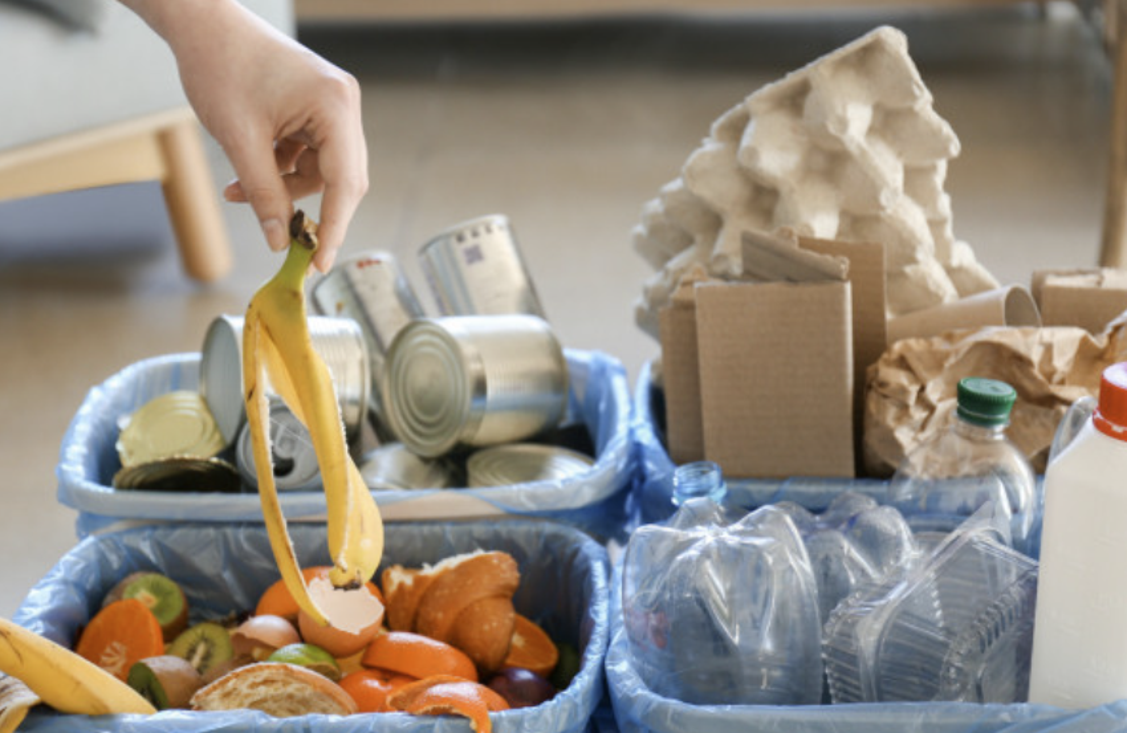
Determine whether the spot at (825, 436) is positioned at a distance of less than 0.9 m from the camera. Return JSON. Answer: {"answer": false}
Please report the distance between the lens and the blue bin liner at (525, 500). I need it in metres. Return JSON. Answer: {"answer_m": 1.30}
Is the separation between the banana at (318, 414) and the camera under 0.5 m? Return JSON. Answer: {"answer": false}
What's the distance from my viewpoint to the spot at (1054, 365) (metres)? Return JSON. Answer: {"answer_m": 1.26}
